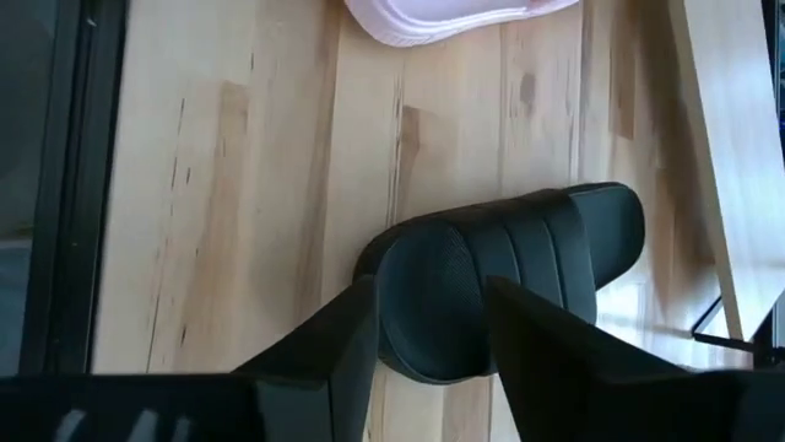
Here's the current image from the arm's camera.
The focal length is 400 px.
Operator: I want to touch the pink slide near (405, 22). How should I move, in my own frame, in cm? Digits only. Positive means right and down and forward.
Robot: -0.8, -8.1, 13.6
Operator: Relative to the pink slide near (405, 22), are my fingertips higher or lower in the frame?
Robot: lower
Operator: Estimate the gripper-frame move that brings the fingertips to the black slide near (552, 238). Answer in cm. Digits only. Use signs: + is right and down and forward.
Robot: 7.9, 3.5, 12.1
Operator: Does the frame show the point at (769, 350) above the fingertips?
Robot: no
